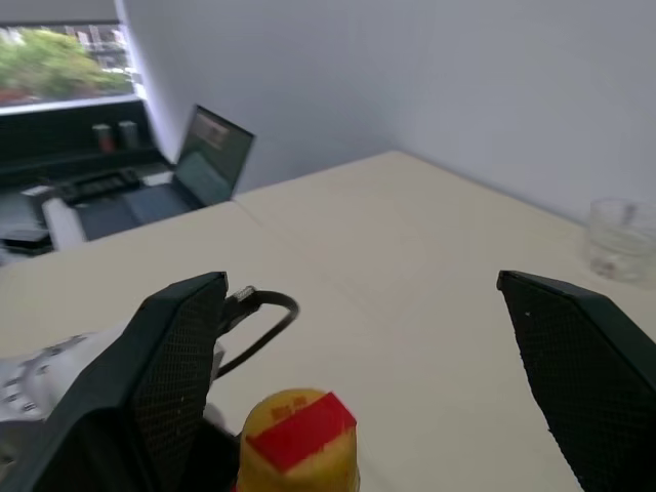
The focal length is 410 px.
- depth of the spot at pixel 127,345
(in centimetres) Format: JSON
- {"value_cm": 6.5}
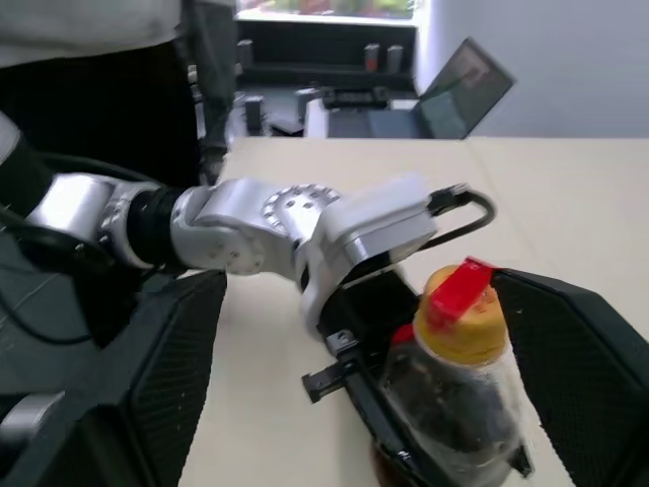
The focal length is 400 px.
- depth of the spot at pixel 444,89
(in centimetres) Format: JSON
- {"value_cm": 90.8}
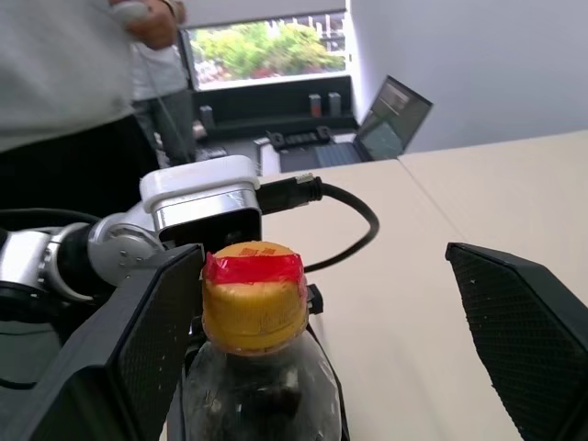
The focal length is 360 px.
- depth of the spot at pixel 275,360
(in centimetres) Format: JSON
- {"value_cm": 10.7}
